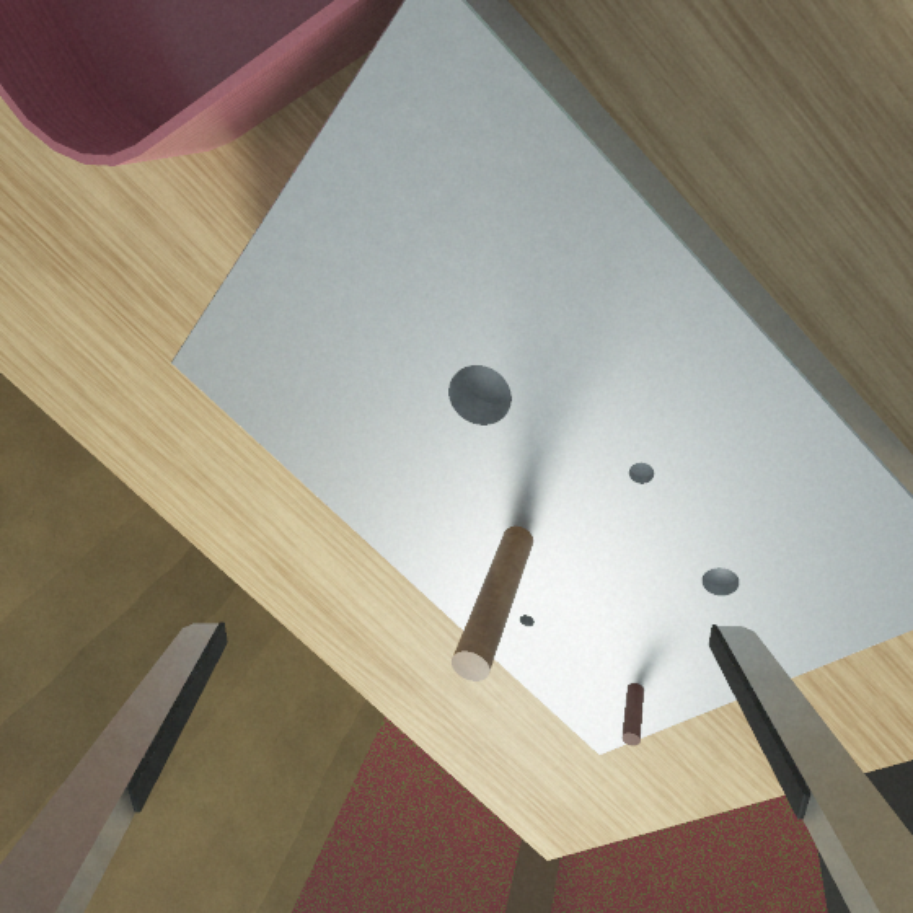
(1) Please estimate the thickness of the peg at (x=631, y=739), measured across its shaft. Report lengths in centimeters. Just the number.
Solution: 0.5
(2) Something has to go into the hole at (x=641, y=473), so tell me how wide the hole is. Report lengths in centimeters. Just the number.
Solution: 0.6
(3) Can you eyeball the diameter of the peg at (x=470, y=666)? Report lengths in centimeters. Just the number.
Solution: 0.9
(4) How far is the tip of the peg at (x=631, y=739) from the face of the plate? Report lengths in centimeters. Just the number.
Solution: 1.9
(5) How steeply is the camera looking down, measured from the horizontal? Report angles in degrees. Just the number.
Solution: 56
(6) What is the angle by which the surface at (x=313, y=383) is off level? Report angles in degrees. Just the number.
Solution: 0
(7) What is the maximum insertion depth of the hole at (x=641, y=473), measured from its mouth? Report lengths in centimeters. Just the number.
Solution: 0.4
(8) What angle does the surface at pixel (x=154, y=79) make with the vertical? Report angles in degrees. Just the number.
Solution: 90
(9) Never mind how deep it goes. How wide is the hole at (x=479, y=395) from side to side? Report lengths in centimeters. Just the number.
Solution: 1.7
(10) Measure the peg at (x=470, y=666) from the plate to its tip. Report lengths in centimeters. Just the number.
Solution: 4.9
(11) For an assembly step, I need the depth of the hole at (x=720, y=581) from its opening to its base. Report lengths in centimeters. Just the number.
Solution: 0.4
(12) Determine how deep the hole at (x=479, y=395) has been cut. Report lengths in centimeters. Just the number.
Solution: 1.4
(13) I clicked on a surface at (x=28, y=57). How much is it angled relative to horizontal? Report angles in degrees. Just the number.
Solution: 90
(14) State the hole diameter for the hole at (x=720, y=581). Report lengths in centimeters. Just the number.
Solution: 0.9
